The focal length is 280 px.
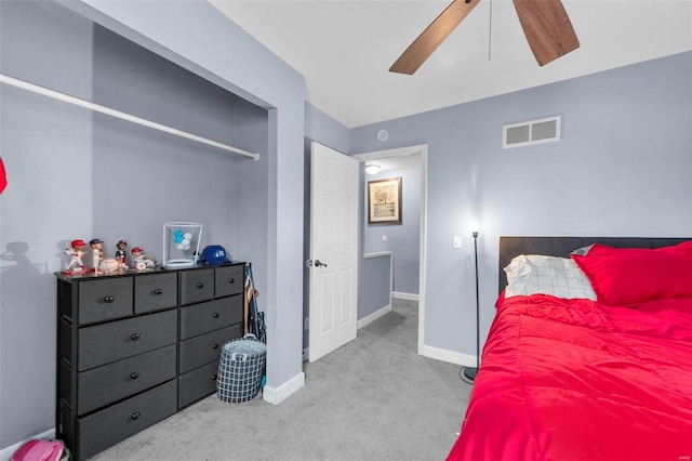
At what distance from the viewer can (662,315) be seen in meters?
1.51

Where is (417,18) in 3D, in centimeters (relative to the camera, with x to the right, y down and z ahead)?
(44, -130, 175)

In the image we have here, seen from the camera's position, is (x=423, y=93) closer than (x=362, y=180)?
Yes

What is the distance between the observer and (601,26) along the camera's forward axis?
5.90 feet

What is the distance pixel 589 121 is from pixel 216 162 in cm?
317

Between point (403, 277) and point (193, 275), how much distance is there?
425 cm

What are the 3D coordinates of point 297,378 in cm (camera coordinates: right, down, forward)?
(-39, 119, 230)

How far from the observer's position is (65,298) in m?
1.61

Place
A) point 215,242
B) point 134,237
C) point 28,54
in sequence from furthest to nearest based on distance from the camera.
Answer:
point 215,242, point 134,237, point 28,54

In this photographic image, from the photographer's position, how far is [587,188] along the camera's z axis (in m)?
2.29

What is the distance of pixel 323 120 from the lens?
3111mm

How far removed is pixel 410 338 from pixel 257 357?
1.96 m

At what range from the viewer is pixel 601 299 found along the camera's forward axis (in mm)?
1815

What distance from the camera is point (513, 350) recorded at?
118 cm

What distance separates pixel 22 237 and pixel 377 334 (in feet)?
10.5

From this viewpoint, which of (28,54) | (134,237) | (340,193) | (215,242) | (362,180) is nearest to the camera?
(28,54)

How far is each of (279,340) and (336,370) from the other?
2.49 feet

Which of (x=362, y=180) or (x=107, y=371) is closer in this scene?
(x=107, y=371)

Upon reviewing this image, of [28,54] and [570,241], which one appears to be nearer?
[28,54]

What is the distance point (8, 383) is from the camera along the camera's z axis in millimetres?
1509

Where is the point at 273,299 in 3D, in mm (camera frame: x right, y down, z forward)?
(-550, 518, 2145)

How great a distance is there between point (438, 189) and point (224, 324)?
236 cm

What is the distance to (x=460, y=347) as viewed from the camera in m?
2.82
